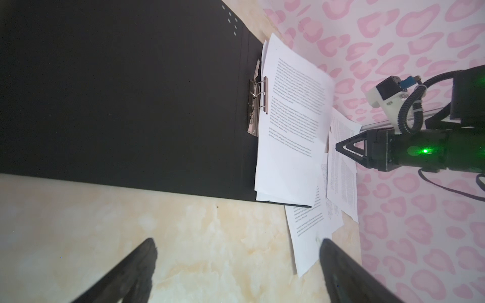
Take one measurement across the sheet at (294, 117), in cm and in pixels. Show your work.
Real size ≈ 30.5 cm
Opposite edges: (286, 200), (300, 56)
Size in pixels = √((300 − 286)² + (200 − 56)²) = 145 px
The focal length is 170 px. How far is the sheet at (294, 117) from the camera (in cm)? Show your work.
Depth = focal length × real size ÷ size in pixels = 170 × 30.5 ÷ 145 = 35.8 cm
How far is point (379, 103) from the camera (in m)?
0.30
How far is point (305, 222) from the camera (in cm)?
37.3
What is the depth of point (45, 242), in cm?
11.9
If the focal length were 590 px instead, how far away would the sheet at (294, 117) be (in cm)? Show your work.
Depth = focal length × real size ÷ size in pixels = 590 × 30.5 ÷ 145 = 124.1 cm
